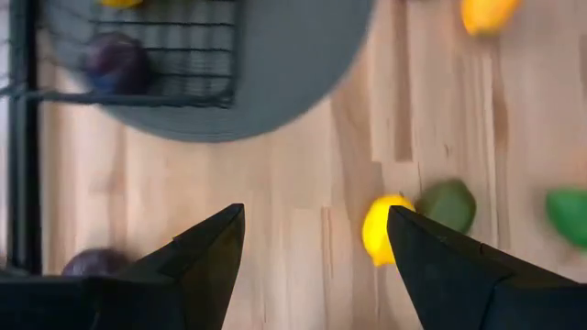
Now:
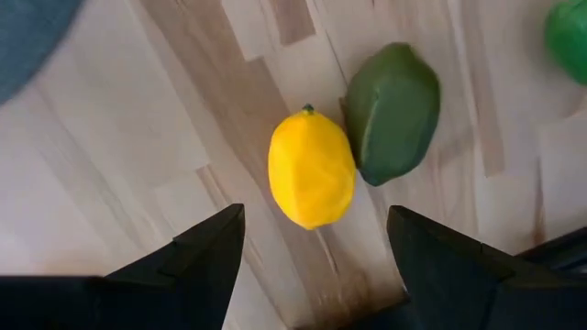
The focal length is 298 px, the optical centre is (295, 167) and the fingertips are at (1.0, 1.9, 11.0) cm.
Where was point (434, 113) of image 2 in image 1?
[469, 222]
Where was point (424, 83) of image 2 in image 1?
[467, 201]
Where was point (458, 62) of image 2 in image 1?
[490, 205]
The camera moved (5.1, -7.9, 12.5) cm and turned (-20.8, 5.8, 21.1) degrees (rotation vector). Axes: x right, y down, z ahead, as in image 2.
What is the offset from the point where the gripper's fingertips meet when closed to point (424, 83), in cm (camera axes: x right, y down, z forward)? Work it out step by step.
In image 1: (467, 201)
Lens distortion: small
With the camera's turn undone = (467, 201) rotated by (20.8, -5.8, -21.1) degrees = (419, 34)
Shift in y = 34 - 83 = -49 px
Pixels from centre = 34 - 167 = -133 px
Depth = (focal length * move down - pixels from centre * move ahead) / shift = (298 * (-7.9) - (-133) * 12.5) / (-49) = (-2354.2 - (-1662.5)) / (-49) = -691.7 / (-49) = 14.1 cm
Right of the camera = (x - centre x) * depth / focal length = (424 - 295) * 14.1 / 298 = 6.1 cm
Down from the camera = (y - centre y) * depth / focal length = (83 - 167) * 14.1 / 298 = -4.0 cm
From the fingertips = (right, down, depth) - fingertips = (6.1, -4.0, 14.1) - (1.0, 1.9, 11.0) = (5.1, -5.9, 3.1) cm
Between the fingers? no
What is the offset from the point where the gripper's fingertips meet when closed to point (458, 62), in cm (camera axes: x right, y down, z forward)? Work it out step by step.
In image 1: (490, 205)
Lens distortion: small
With the camera's turn undone = (490, 205) rotated by (20.8, -5.8, -21.1) degrees = (441, 30)
Shift in y = 30 - 62 = -32 px
Pixels from centre = 30 - 167 = -137 px
Depth = (focal length * move down - pixels from centre * move ahead) / shift = (298 * (-7.9) - (-137) * 12.5) / (-32) = (-2354.2 - (-1712.5)) / (-32) = -641.7 / (-32) = 20.1 cm
Right of the camera = (x - centre x) * depth / focal length = (458 - 295) * 20.1 / 298 = 11.0 cm
Down from the camera = (y - centre y) * depth / focal length = (62 - 167) * 20.1 / 298 = -7.1 cm
From the fingertips = (right, down, depth) - fingertips = (11.0, -7.1, 20.1) - (1.0, 1.9, 11.0) = (10.0, -9.0, 9.1) cm
Between the fingers? no
